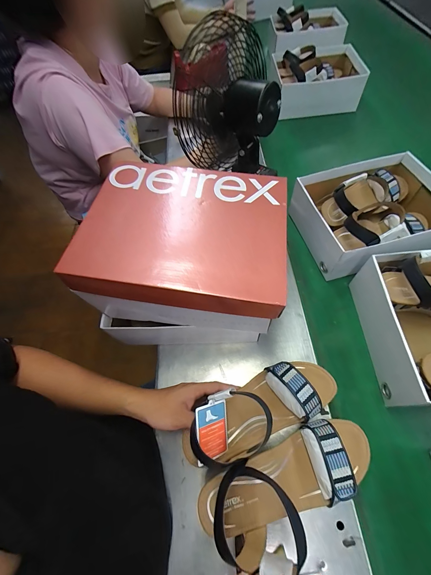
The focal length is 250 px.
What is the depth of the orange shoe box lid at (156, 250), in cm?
33.3
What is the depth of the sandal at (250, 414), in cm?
34.9
